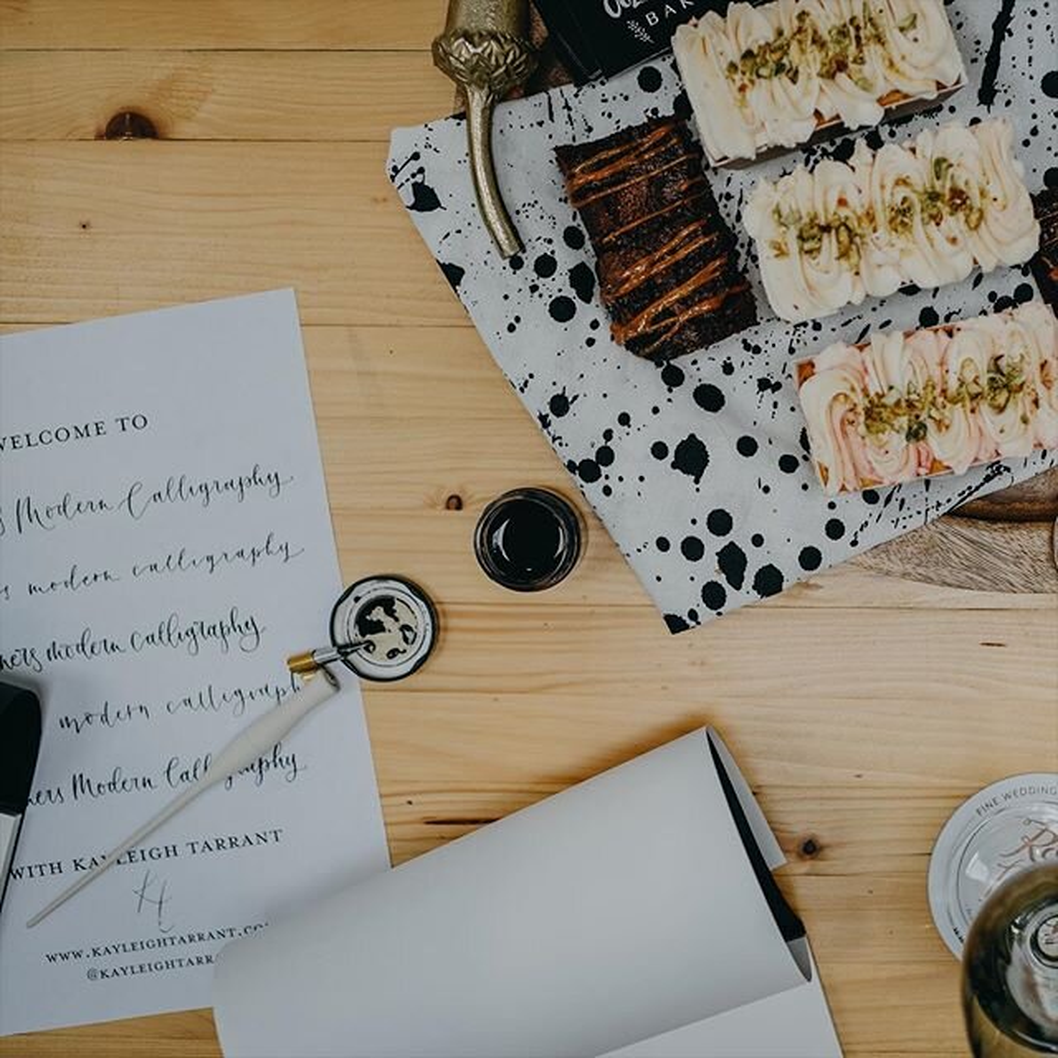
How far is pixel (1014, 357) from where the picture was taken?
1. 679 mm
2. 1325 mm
1. 679 mm
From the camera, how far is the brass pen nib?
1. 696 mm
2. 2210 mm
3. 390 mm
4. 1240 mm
1. 696 mm
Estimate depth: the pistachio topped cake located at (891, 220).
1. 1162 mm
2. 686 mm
2. 686 mm
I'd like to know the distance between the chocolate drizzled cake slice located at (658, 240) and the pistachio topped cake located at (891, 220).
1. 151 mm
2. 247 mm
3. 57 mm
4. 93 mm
4. 93 mm
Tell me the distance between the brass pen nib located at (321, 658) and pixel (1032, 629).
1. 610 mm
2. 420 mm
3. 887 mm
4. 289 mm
4. 289 mm
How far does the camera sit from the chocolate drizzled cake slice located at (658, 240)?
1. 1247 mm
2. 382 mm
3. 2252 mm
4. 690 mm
4. 690 mm
